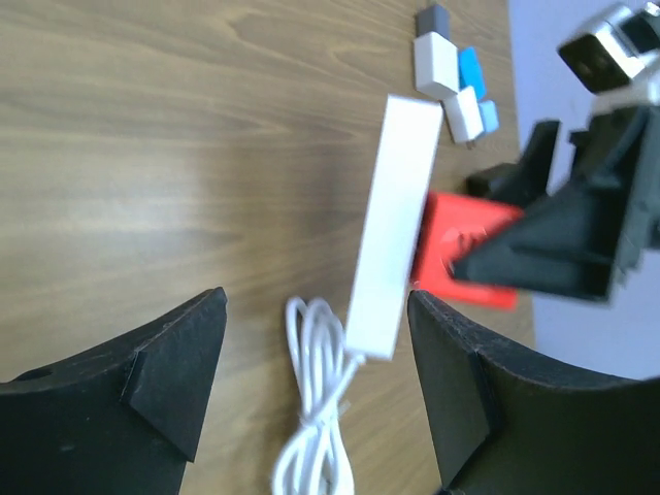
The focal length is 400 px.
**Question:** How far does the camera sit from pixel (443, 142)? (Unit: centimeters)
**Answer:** Roughly 49.0 cm.

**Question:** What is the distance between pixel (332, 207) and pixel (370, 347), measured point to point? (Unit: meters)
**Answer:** Roughly 0.146 m.

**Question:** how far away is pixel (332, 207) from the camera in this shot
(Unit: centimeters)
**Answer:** Roughly 35.0 cm.

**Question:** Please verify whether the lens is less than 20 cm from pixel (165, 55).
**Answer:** No.

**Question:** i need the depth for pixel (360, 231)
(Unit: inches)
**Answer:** Roughly 14.8 in.

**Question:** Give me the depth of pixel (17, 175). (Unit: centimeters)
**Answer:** Roughly 19.5 cm.

